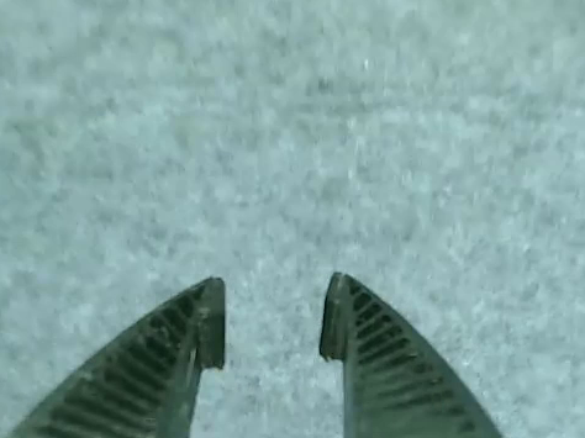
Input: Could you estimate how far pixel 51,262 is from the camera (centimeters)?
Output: About 18.0 centimetres.
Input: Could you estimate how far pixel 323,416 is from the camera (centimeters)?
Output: About 18.9 centimetres.
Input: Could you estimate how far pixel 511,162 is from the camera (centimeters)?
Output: About 19.2 centimetres.
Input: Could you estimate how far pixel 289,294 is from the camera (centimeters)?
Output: About 19.0 centimetres.
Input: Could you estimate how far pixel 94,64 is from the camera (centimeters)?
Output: About 18.2 centimetres.
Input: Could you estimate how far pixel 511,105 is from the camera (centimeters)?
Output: About 19.2 centimetres.
